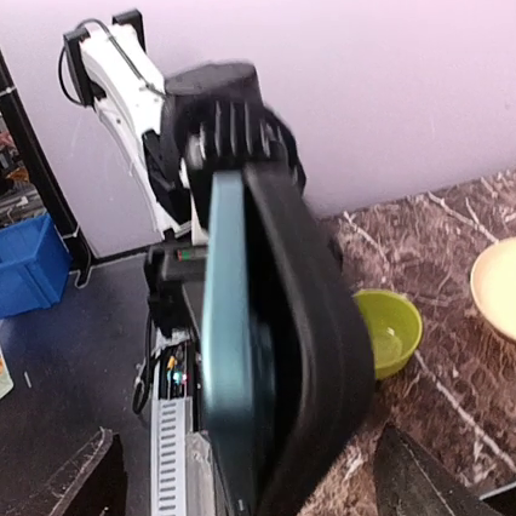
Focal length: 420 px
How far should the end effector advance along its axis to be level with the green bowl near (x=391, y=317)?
Approximately 31.6 cm.
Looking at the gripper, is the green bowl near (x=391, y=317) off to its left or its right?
Going by the photo, right.
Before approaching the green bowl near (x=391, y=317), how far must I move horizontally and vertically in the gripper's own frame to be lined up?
Move the gripper 16.3 cm to the right and 18.9 cm down.
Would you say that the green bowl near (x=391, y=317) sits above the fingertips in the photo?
Yes.
